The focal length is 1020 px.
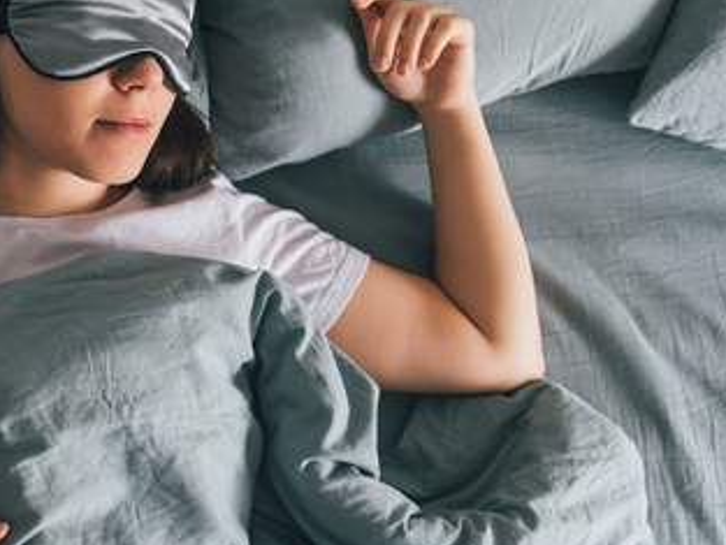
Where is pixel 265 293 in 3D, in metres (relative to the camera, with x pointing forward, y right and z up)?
(0.85, -0.08, -0.02)

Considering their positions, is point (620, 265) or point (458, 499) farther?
point (620, 265)

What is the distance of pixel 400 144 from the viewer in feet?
3.69

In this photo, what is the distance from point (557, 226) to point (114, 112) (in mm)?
506

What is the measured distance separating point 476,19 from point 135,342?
1.59 ft

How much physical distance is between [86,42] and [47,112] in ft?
0.26

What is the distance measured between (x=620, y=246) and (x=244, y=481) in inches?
20.6

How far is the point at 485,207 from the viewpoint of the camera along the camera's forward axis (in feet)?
3.36

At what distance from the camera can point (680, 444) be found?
42.7 inches

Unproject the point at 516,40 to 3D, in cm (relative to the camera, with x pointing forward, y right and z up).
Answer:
(105, 15, 23)

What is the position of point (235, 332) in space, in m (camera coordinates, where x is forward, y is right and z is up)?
(0.82, -0.10, -0.05)

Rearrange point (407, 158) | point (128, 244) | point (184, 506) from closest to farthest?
1. point (184, 506)
2. point (128, 244)
3. point (407, 158)

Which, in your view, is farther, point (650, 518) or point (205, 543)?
point (650, 518)

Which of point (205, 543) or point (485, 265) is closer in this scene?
point (205, 543)

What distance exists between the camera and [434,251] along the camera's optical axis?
108cm

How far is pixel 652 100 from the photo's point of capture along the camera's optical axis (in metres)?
1.13

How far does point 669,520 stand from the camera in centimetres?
106

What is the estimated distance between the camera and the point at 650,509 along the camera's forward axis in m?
1.05

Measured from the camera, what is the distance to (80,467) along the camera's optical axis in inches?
28.8

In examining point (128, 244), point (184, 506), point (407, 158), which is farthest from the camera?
point (407, 158)

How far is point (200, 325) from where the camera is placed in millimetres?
794

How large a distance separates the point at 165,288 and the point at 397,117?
1.17 ft

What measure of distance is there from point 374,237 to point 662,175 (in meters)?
0.33
